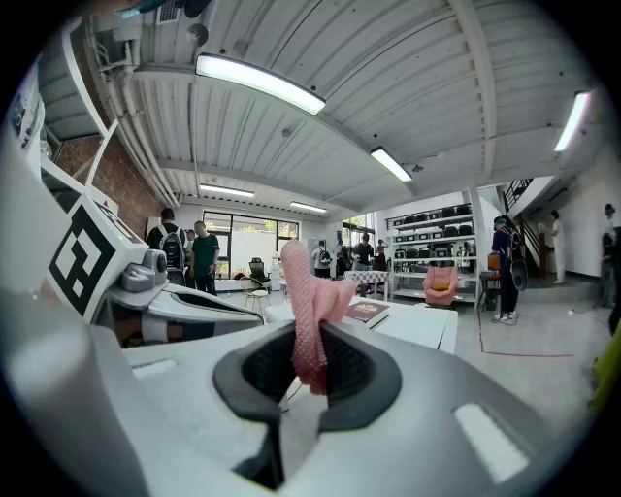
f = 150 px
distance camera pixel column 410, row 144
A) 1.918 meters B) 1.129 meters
A

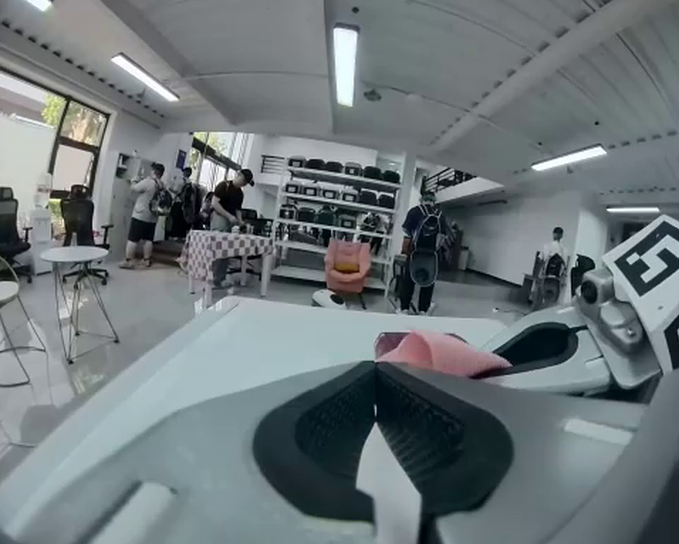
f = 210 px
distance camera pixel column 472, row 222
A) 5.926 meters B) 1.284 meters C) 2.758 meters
A

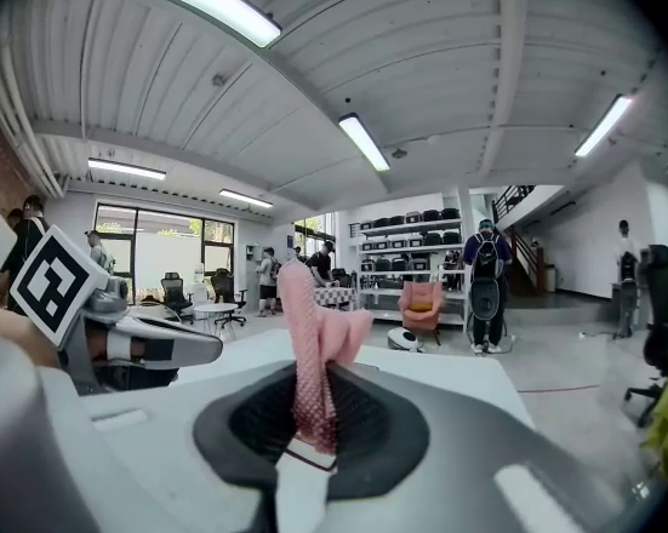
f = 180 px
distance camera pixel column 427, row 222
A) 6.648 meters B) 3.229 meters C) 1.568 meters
B

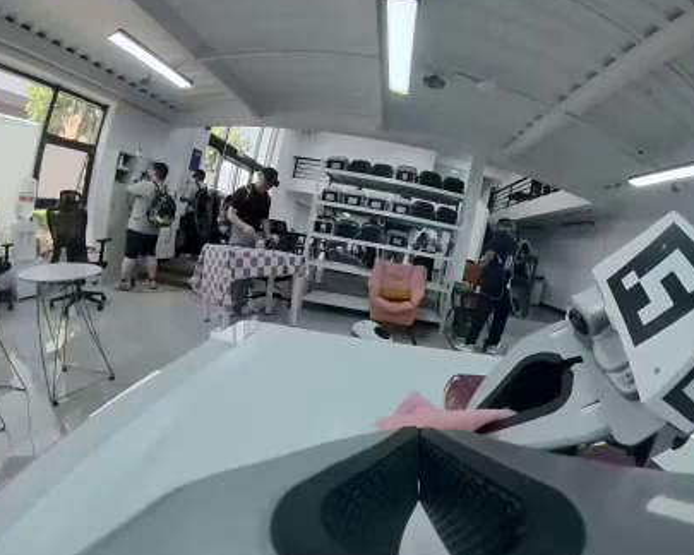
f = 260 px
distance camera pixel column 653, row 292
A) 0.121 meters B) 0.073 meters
B

